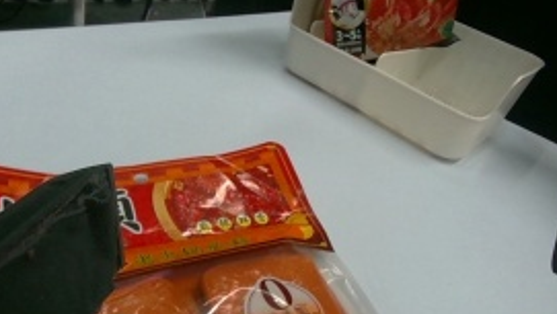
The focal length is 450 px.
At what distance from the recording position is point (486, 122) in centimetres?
37.5

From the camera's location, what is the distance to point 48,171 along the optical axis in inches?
10.50

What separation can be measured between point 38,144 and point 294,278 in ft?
0.610

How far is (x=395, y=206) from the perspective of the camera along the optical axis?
32.4 centimetres

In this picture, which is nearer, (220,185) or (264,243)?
(264,243)

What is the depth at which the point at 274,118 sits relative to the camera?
39.2 cm

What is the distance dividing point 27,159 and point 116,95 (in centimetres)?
10.3

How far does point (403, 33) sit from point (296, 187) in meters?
0.250

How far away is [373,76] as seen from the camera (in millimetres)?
412

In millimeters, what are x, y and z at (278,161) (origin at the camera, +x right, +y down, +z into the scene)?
(0, 3, 294)

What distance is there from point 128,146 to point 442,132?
25.9 centimetres

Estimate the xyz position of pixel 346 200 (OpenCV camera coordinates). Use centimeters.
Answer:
(4.9, 3.1, 31.6)

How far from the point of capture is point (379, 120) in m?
0.427

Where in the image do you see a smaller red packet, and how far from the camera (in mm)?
(212, 202), 260 mm

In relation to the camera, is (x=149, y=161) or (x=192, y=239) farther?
(x=149, y=161)

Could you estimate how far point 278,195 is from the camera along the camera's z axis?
27.7 cm

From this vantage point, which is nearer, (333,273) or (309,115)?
(333,273)

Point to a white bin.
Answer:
(436, 95)

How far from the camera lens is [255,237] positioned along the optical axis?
244mm
